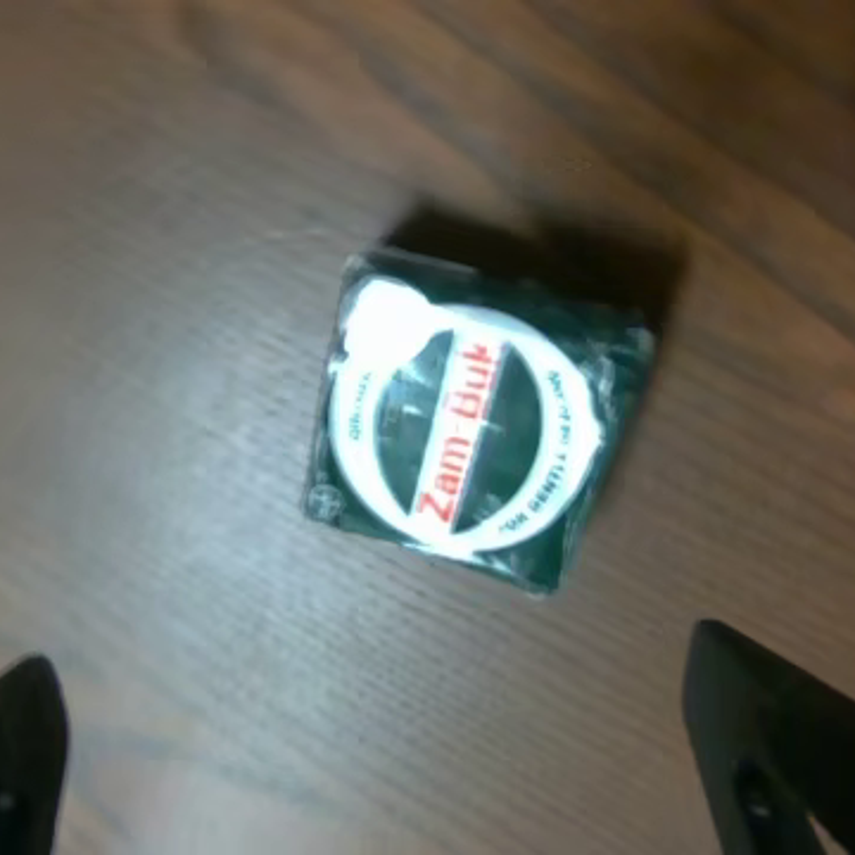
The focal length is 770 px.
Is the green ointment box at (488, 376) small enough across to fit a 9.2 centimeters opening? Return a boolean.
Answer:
True
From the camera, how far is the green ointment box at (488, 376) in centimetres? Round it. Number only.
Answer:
15
